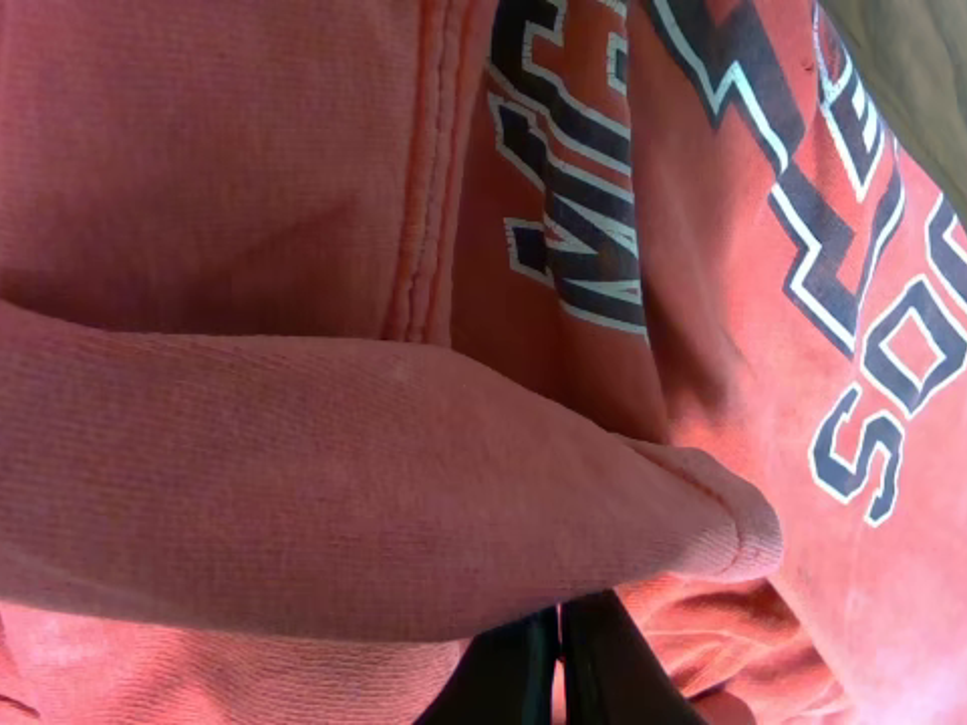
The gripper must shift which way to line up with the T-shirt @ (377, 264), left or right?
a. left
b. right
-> a
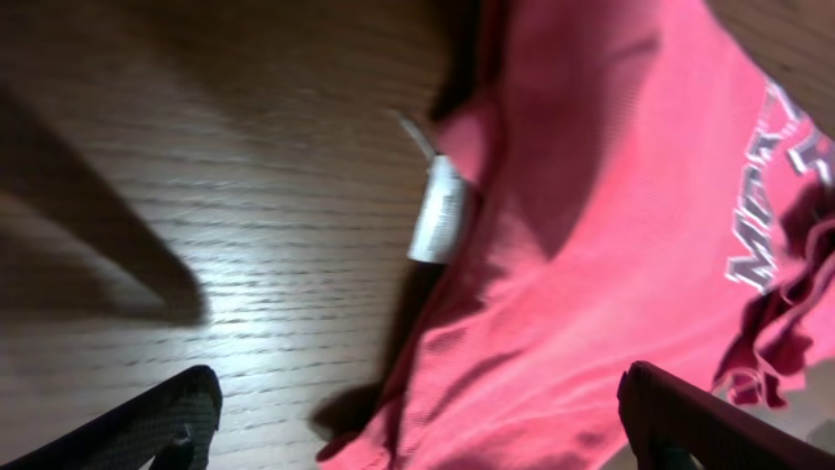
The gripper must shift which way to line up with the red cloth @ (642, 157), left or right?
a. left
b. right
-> b
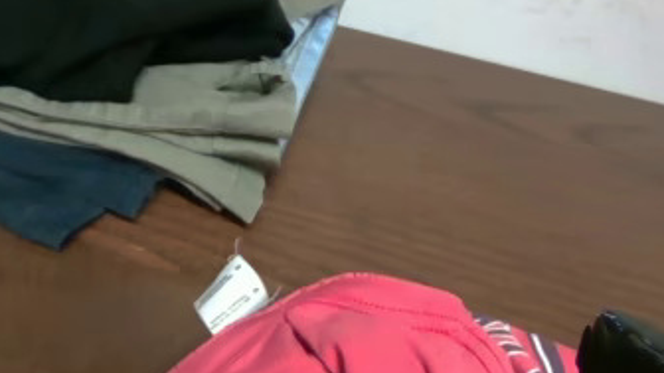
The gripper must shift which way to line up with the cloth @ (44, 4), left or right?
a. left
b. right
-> a
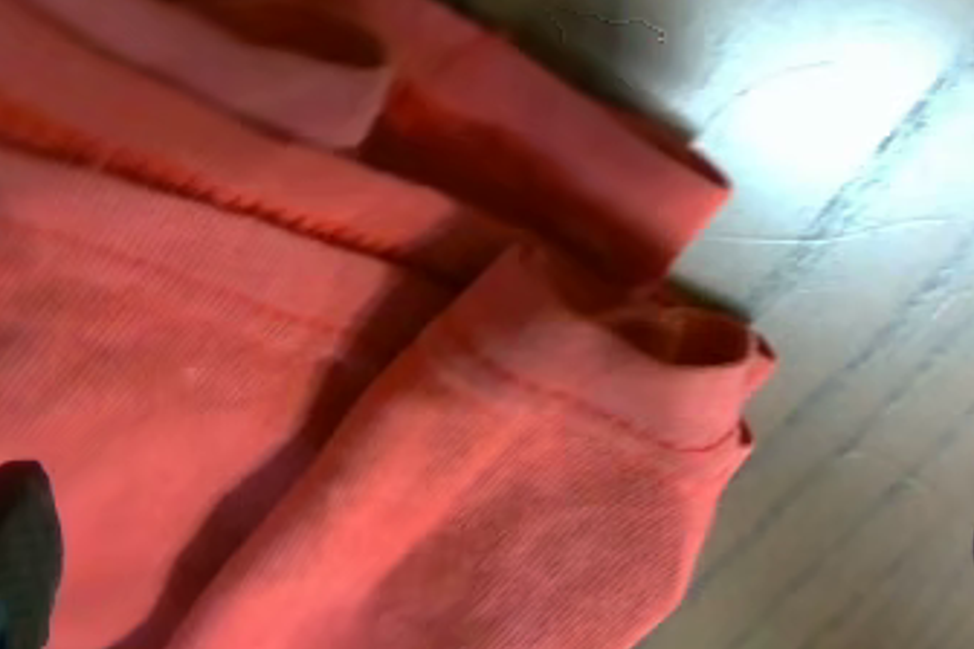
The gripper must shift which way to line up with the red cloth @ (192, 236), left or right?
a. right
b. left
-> b
